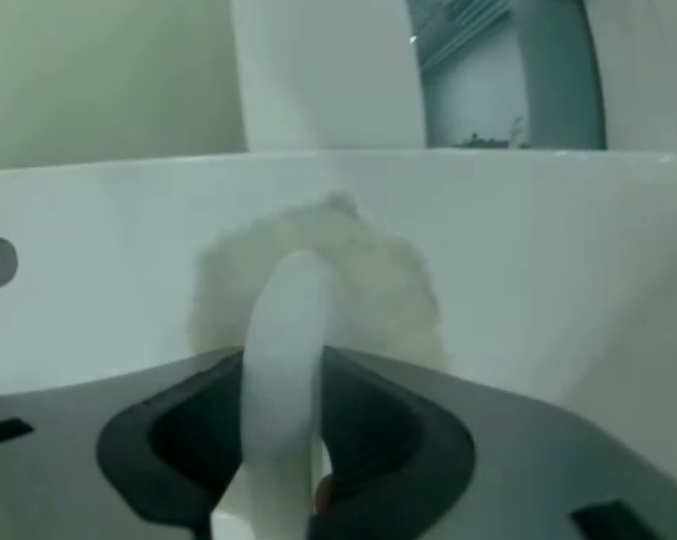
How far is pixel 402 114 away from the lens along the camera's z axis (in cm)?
26.9

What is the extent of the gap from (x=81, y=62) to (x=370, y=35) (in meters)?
0.539

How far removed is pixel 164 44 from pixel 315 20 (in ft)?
1.040

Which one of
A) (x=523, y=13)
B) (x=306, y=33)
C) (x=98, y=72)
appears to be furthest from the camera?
(x=523, y=13)

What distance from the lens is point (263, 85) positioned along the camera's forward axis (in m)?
0.240

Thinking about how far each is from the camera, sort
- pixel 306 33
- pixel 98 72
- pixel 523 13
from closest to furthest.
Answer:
pixel 306 33, pixel 98 72, pixel 523 13

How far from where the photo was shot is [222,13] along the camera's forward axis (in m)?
0.309

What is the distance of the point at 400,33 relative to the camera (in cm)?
23.2

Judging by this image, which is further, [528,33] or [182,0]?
[528,33]

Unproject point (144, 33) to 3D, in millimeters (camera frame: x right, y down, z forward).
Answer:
(-340, -408, 291)

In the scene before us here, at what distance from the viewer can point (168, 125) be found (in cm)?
36.4

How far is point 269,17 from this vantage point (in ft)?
0.689

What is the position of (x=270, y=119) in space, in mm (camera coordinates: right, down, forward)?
(-71, -160, 255)

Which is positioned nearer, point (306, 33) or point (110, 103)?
point (306, 33)

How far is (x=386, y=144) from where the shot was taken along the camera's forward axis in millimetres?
277

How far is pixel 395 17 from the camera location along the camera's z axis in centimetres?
22.3

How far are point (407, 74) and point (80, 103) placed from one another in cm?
57.4

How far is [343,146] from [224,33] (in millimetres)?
332

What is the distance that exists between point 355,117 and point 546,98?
1.107m

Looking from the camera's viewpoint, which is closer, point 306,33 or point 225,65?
point 306,33

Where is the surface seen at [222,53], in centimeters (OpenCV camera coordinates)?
(-19.0, -35.9, 33.7)

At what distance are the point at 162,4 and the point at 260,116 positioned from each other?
374 millimetres

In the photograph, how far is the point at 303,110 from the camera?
0.838 feet
